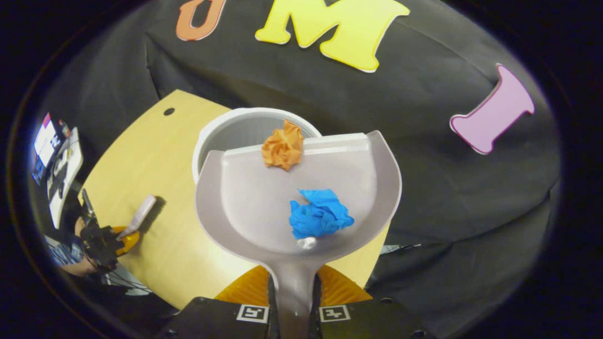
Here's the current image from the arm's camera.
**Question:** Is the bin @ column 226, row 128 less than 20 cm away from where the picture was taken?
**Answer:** No.

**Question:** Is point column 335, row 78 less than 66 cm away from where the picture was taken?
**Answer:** Yes.

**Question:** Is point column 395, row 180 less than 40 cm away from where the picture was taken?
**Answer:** Yes.

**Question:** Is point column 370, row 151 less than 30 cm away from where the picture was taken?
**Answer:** Yes.

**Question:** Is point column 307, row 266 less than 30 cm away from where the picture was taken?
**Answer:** Yes.

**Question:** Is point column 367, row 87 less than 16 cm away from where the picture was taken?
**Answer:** No.

